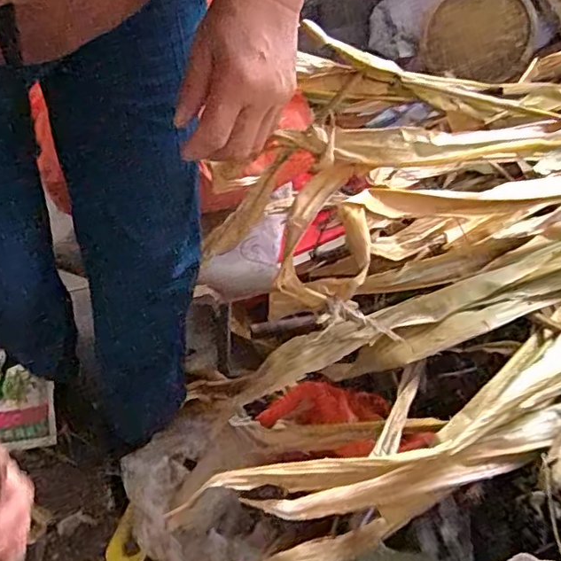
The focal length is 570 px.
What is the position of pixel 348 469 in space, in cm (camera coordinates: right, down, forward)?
(4.5, 12.2, 39.2)

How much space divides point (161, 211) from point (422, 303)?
29.2 cm

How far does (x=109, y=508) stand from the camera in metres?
0.881

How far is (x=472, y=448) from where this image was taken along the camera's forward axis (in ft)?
1.410

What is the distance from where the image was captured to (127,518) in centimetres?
80.8

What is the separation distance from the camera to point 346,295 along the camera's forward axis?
0.527m

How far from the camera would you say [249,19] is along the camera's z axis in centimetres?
35.8

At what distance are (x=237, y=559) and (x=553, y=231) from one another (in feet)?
1.836

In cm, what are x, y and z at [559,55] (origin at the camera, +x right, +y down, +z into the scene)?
(47.2, -38.2, 91.6)

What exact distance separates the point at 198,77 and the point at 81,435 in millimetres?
705

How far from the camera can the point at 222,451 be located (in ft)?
2.571

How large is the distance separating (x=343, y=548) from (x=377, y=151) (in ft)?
1.134

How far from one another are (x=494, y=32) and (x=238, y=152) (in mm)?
1347

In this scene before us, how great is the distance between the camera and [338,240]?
898 millimetres

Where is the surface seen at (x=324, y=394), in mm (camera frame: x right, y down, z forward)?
(60, 148, 782)

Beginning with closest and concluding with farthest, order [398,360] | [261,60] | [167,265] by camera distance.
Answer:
[261,60], [398,360], [167,265]

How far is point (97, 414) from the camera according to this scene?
92.4 cm

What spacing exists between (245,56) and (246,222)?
0.988ft

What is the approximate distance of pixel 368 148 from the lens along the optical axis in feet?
1.763

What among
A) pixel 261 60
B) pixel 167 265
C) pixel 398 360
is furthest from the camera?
pixel 167 265

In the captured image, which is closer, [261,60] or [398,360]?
[261,60]
